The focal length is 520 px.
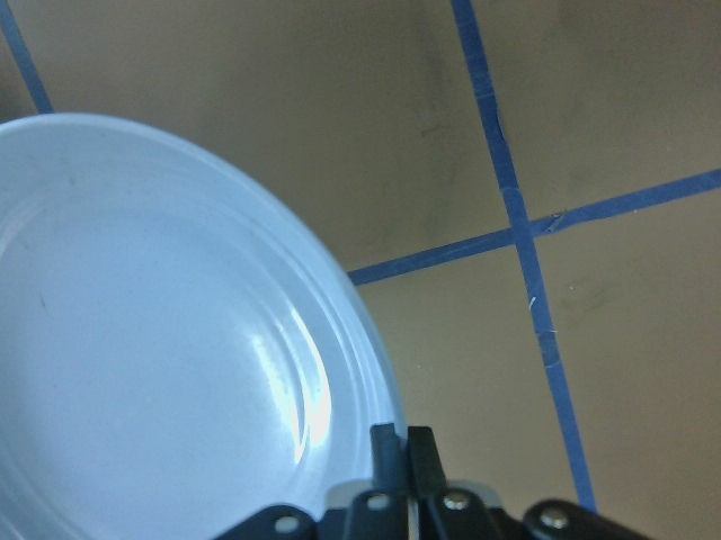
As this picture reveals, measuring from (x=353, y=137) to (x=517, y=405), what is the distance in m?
0.19

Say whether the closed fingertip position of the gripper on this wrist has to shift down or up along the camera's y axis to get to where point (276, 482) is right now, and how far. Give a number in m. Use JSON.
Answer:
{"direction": "down", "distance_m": 0.022}

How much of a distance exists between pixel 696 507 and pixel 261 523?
1.093ft

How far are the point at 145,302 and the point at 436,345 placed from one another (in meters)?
0.18

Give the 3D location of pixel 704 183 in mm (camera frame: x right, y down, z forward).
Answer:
(178, -46, 271)

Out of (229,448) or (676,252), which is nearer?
(229,448)

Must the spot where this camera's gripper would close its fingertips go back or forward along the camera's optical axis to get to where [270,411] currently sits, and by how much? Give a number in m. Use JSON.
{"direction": "forward", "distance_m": 0.032}

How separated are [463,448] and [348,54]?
0.25m

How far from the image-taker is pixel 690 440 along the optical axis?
311mm

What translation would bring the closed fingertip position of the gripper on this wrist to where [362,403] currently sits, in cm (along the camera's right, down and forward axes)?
(-1.2, -1.2, 2.0)

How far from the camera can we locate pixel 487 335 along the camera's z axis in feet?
1.02

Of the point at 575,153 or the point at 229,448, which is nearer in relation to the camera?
the point at 229,448

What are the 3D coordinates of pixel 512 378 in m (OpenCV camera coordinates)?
(0.091, 0.065, 0.317)

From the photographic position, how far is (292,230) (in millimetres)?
168

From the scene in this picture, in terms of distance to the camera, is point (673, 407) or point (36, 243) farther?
point (673, 407)

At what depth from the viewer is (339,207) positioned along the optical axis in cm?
29.9

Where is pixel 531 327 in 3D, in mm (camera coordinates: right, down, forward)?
(99, 33, 306)

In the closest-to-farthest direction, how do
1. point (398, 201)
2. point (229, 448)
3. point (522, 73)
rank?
point (229, 448) < point (522, 73) < point (398, 201)

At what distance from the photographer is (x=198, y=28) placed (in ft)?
0.92

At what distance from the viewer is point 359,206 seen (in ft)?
0.98

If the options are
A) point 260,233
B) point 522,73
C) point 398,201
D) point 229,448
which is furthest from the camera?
point 398,201

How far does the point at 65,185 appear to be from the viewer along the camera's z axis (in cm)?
16.7

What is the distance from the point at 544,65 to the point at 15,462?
0.30 m

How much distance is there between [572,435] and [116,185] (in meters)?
0.29

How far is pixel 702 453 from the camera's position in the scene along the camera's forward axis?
31.3 cm

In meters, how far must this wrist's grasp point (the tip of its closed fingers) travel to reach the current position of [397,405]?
0.02

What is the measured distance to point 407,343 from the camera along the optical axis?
319 millimetres
